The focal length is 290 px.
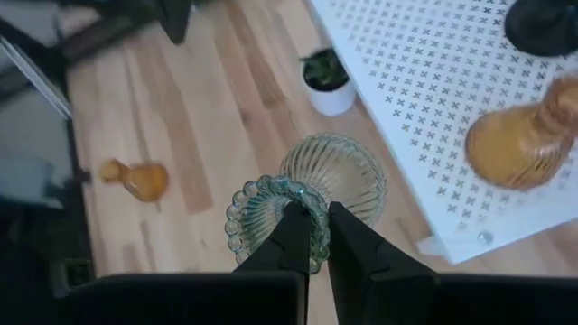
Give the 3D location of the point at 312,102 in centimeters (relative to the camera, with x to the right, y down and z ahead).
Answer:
(3.5, -9.0, 43.0)

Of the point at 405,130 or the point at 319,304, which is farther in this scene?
the point at 319,304

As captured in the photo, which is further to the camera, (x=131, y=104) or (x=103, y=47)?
(x=103, y=47)

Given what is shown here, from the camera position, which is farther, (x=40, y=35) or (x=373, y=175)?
(x=40, y=35)

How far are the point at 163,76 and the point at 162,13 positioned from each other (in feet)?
0.911

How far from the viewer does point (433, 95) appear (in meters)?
0.269

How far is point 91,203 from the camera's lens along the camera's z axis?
50.9cm

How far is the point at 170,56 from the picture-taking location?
0.550 meters

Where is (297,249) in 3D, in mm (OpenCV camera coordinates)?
(2, 20, 68)

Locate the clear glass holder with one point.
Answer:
(312,194)

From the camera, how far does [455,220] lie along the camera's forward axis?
0.787 feet

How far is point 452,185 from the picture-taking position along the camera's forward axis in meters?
0.247

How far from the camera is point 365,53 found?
0.294m

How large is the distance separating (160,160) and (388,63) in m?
0.392

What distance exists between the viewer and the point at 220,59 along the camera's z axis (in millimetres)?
522

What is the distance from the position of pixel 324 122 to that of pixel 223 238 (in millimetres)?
233

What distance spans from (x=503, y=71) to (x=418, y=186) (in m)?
0.129

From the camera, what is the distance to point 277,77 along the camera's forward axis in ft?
1.597
